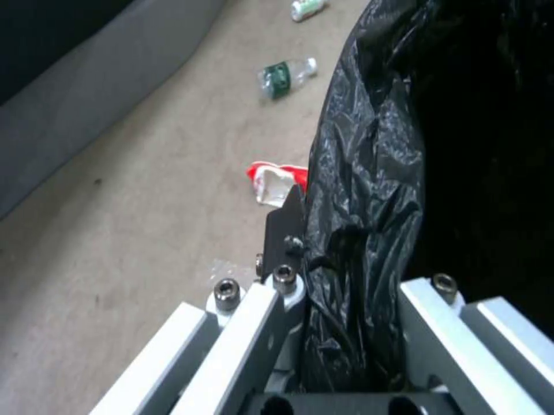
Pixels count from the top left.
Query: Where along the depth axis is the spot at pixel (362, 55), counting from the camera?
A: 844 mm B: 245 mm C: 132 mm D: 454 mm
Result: C
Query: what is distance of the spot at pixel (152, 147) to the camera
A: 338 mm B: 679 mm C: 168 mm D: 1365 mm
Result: B
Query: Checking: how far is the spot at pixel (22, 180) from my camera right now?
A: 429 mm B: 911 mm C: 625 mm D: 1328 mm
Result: C
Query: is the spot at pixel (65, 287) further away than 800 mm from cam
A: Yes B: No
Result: B
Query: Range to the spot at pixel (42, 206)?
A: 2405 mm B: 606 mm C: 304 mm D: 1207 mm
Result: B
